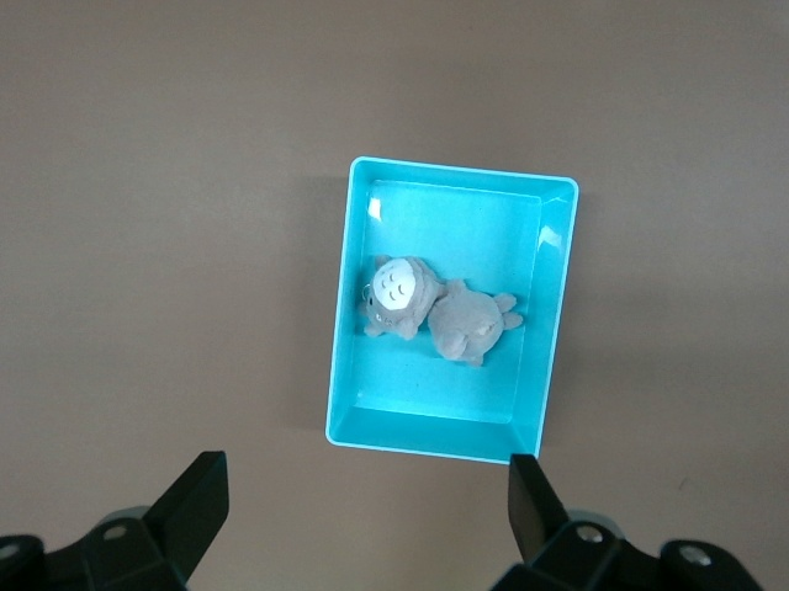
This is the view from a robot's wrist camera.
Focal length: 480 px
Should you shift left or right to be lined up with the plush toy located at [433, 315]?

Right.

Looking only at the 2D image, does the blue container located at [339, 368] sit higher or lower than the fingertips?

Higher.

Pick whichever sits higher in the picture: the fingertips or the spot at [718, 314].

The spot at [718, 314].

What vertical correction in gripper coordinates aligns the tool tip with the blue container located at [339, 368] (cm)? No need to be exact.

Down: 5 centimeters.

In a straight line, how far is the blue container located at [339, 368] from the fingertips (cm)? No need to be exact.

40 centimeters.

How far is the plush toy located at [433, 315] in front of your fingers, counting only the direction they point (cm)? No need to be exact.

41 centimeters.

